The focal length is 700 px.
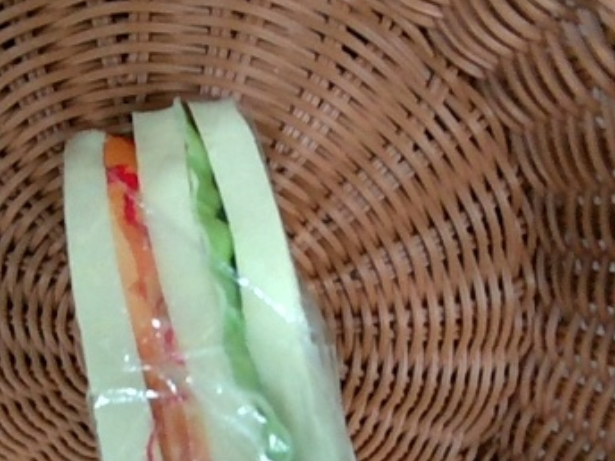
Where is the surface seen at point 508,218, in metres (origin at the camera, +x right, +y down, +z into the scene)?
(0.056, -0.003, 0.202)

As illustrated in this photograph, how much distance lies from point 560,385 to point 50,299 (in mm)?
154

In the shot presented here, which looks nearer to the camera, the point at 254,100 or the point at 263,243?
the point at 263,243

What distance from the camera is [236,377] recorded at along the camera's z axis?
0.140 metres

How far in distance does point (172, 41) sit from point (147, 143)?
3.3 cm

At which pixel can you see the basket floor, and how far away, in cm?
(521, 211), 20.6 cm

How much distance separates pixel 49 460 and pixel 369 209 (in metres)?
0.135

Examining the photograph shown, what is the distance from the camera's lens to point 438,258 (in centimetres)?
20.2

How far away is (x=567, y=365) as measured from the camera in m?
0.208

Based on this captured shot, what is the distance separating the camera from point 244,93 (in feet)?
0.610

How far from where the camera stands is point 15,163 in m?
0.187

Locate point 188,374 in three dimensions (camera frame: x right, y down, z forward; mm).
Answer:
(-25, 30, 140)

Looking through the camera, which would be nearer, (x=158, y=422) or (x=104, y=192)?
(x=158, y=422)

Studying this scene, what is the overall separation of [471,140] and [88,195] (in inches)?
4.10

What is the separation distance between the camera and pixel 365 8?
0.184 meters

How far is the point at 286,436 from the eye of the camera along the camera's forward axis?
13.7 centimetres

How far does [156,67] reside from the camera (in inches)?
7.15

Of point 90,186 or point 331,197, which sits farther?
point 331,197
